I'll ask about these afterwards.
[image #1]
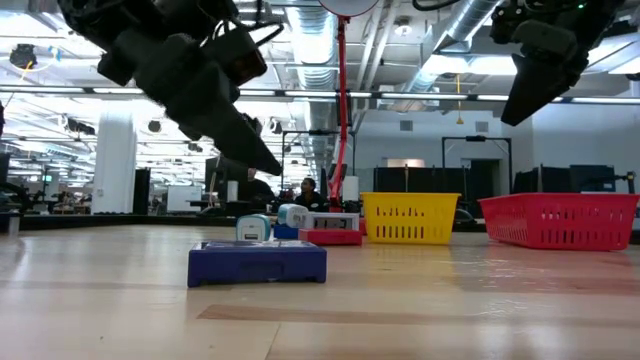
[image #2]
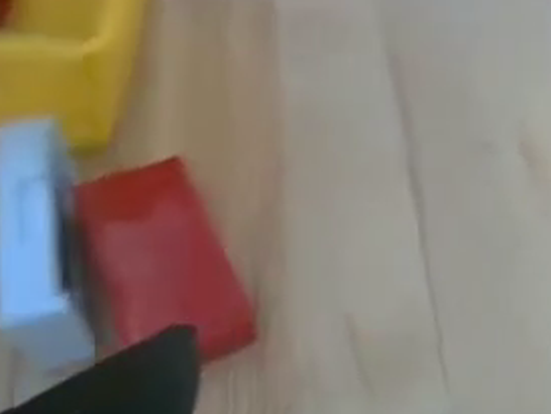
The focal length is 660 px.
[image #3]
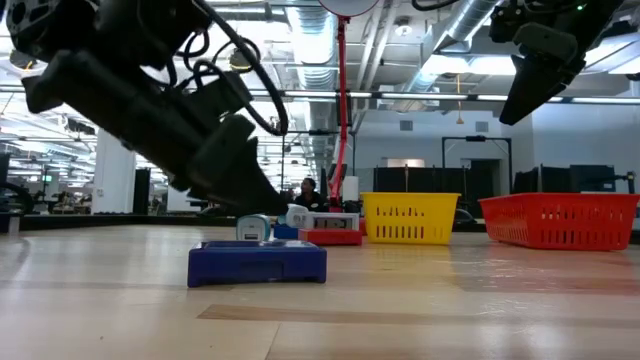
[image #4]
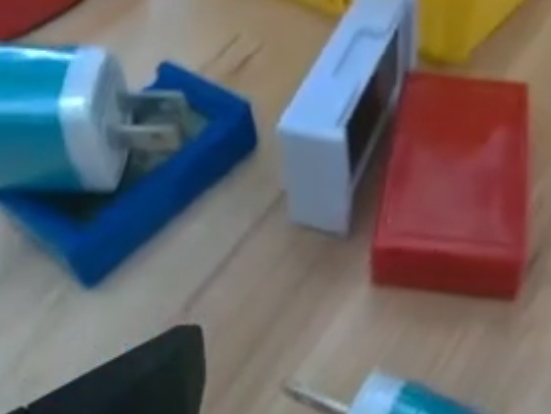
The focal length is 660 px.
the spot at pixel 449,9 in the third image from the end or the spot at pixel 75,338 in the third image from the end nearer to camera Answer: The spot at pixel 75,338 in the third image from the end.
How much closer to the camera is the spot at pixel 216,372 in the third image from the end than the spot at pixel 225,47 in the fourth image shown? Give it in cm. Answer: 3.7 centimetres.
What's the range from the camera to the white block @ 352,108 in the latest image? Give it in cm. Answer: Roughly 15.0 centimetres.
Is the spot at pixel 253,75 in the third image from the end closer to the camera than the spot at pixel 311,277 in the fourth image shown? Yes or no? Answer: No.
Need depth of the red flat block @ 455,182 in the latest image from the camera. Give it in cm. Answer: Roughly 15.2 centimetres.
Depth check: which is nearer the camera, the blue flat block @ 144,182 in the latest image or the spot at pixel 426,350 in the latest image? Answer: The spot at pixel 426,350 in the latest image.
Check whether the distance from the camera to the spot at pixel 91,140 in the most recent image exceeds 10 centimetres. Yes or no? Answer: Yes.
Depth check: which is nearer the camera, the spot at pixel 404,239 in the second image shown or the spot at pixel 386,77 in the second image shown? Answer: The spot at pixel 404,239 in the second image shown.
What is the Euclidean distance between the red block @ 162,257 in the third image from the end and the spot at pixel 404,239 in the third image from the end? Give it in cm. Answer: Roughly 7.7 centimetres.
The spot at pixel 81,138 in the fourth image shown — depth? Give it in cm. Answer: Roughly 15.0 centimetres.
